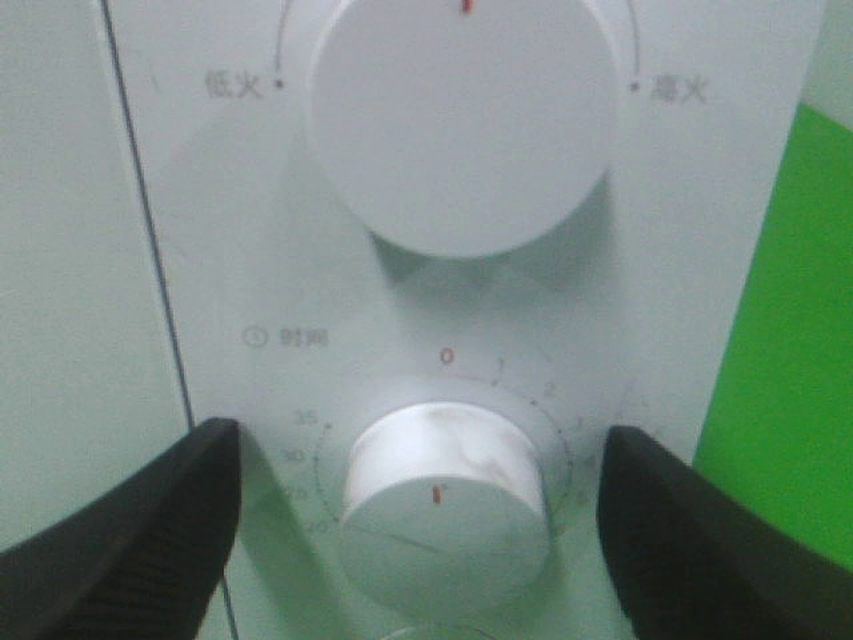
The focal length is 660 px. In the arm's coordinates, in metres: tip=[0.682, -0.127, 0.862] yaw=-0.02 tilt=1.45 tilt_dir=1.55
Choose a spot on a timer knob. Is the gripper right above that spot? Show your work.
Timer knob: pixel (448, 502)
Where the gripper would land: (428, 469)
Gap right in the picture ≈ 0.002 m
Gap up in the picture ≈ -0.012 m
Picture right, in the arm's axes = (cos(yaw), sin(yaw)) = (cos(-0.02), sin(-0.02)) = (1.000, -0.020)
Picture up, in the arm's axes = (-sin(yaw), cos(yaw)) = (0.020, 1.000)
Move = gap right × picture right + gap up × picture up = 0.002 × (1.000, -0.020) + (-0.012) × (0.020, 1.000) = (0.002, -0.012) m
Target = tip + move = (0.682, -0.127) + (0.002, -0.012) = (0.684, -0.139) m
Length of the move = √(0.002² + (-0.012)²) = 0.012 m
Lined up (within 0.02 m)? 0.012 < 0.02, so yes
